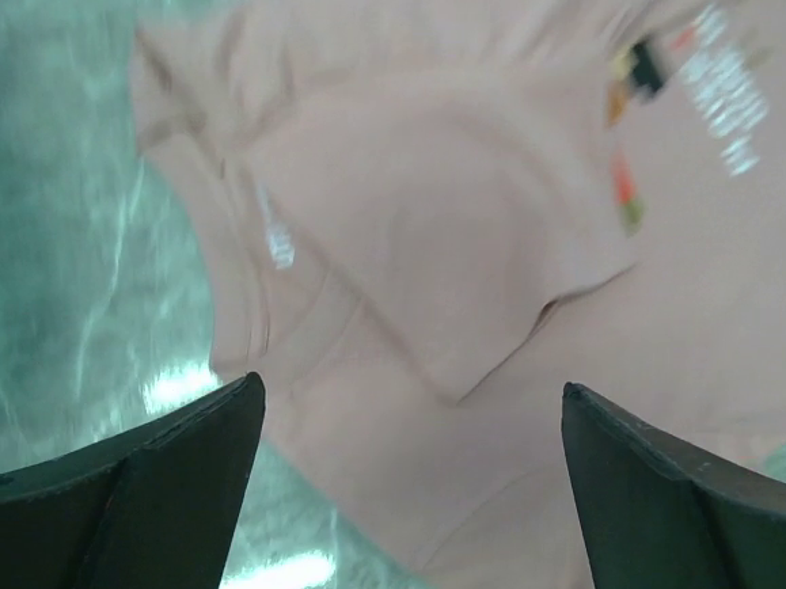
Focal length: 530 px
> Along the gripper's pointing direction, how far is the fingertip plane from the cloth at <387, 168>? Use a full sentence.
Counting only the direction the gripper points, the cloth at <387, 168> is ahead of the jaw tips by 18.1 centimetres.
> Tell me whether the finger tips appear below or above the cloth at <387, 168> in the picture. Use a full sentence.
The finger tips appear below the cloth at <387, 168> in the picture.
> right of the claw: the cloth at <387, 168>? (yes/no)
No.
